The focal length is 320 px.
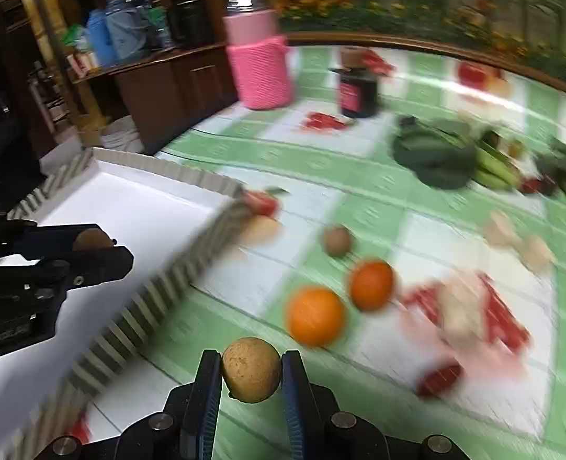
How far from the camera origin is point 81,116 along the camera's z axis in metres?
1.834

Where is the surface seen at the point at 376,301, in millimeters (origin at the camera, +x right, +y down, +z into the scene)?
(53, 39, 172)

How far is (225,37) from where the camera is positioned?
4.007 feet

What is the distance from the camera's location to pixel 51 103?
3.360 metres

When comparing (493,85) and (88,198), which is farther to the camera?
(493,85)

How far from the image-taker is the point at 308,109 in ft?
1.408

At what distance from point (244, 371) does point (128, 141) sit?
1.897 meters

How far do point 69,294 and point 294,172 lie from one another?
229 mm

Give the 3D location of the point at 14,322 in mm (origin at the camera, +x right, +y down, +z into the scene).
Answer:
(-87, 27, 75)

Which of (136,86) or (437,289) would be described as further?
(136,86)

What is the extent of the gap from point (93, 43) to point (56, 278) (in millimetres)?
1804

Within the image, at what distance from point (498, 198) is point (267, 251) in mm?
223

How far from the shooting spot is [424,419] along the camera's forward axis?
134 mm

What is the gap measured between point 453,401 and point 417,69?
46.9 cm

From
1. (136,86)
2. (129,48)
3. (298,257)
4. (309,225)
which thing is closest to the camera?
(298,257)

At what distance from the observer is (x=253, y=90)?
421mm

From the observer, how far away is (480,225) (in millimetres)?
231

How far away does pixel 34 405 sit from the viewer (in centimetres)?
14.4

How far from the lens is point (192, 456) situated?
0.197ft

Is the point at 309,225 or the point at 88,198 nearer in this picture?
the point at 309,225

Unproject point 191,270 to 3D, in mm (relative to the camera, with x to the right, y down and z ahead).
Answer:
(-61, 26, 206)

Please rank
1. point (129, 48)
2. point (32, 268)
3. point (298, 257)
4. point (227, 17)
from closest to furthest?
1. point (32, 268)
2. point (298, 257)
3. point (227, 17)
4. point (129, 48)

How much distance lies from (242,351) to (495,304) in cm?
17.3
